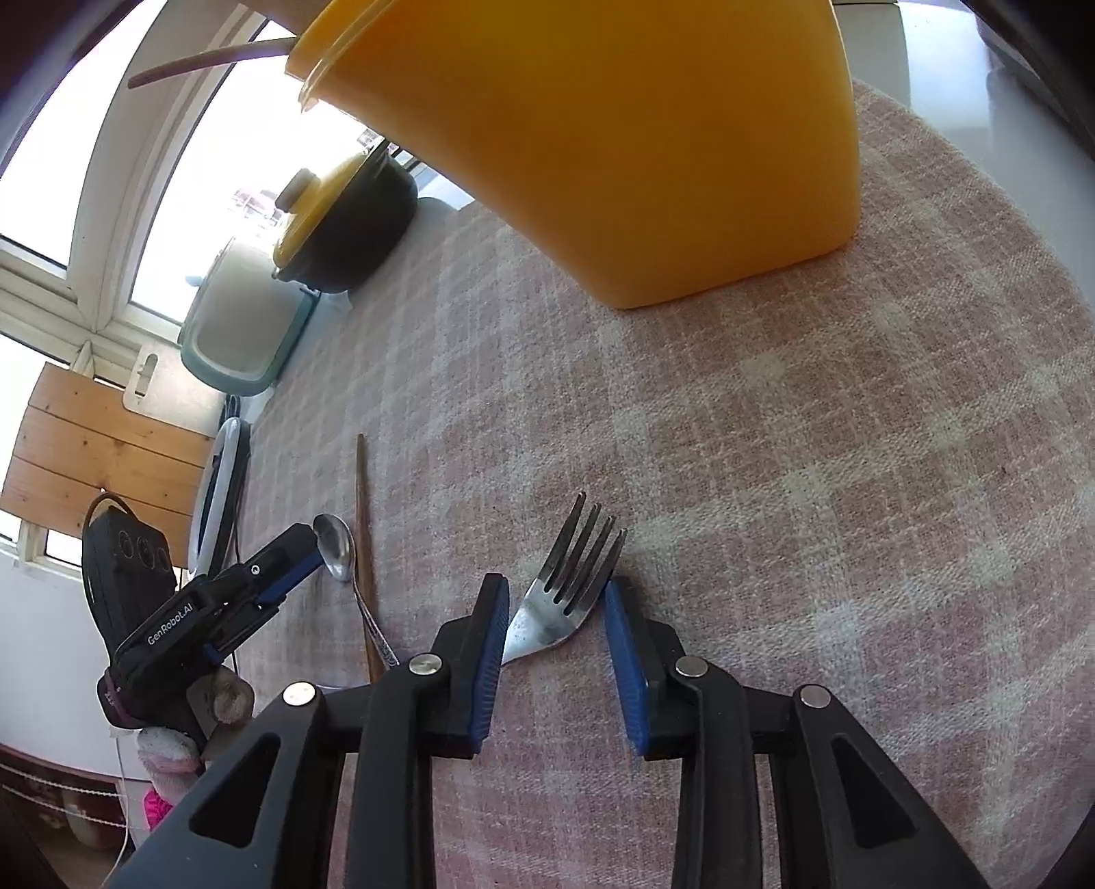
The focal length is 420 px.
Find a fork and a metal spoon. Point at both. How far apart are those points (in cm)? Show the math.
Fork: at (564, 591), depth ≈ 13.0 cm
Metal spoon: at (332, 532), depth ≈ 22.5 cm
Difference across the image ≈ 13.4 cm
Depth difference = 22.5 − 13.0 = 9.5 cm
Straight-line distance = √(difference across the image² + depth difference²) = √(13.4² + 9.5²) = 16.4 cm
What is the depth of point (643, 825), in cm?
9.5
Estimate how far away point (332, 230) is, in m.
0.273
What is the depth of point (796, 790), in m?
0.047
